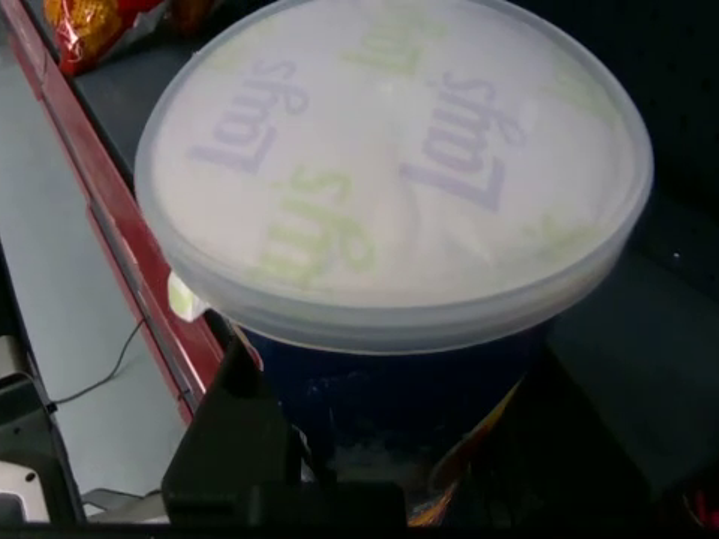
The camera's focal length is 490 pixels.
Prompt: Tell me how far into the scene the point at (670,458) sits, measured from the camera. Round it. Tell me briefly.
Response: The z-distance from the camera to the point at (670,458) is 11 in.

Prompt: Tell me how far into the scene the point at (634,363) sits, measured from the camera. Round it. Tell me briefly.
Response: The z-distance from the camera to the point at (634,363) is 12 in.

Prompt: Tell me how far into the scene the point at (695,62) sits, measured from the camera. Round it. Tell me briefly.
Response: The z-distance from the camera to the point at (695,62) is 12 in.

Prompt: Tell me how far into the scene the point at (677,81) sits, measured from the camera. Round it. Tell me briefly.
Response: The z-distance from the camera to the point at (677,81) is 12 in.

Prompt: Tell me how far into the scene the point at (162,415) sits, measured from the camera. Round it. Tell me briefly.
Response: The z-distance from the camera to the point at (162,415) is 46 in.

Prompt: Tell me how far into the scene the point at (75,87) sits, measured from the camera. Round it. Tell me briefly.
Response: The z-distance from the camera to the point at (75,87) is 21 in.

